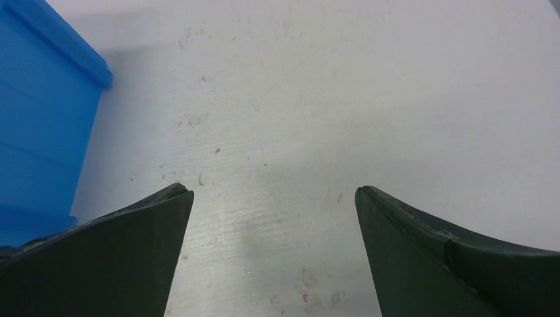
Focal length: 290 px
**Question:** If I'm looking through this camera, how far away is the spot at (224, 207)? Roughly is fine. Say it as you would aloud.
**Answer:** twenty-two centimetres

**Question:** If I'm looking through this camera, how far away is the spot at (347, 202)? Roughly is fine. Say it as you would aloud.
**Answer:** twenty-one centimetres

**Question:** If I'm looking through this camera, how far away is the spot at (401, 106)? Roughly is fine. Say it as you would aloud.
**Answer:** twenty-three centimetres

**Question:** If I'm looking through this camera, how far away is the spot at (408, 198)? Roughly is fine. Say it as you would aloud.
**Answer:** twenty-one centimetres

